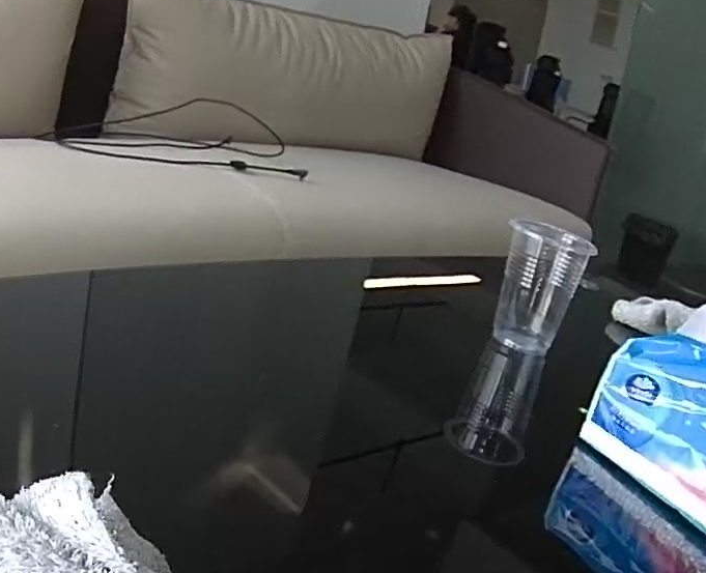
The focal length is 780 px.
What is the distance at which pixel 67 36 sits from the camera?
4.412ft

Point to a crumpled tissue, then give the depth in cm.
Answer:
(653, 314), 76.4 cm

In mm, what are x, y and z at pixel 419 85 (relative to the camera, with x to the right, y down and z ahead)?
(188, -538, 2024)

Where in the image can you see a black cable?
[202,150]

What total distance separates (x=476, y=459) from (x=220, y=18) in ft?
4.64

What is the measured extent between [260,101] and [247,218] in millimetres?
713

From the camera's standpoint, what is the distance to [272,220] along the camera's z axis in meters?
1.09

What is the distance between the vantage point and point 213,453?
35.1cm

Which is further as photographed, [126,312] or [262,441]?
[126,312]

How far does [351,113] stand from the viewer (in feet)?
6.18

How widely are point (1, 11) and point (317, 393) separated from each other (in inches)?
43.24

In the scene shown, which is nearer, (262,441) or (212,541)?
(212,541)

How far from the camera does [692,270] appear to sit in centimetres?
351.3

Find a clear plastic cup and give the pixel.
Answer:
[539,288]

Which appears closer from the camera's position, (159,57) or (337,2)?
(159,57)

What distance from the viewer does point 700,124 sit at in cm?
337.8

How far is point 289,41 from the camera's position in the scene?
1.73 m

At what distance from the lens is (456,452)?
0.42m

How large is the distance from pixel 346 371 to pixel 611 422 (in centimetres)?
16.9

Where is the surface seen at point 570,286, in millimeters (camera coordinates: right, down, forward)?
(173, -5, 603)
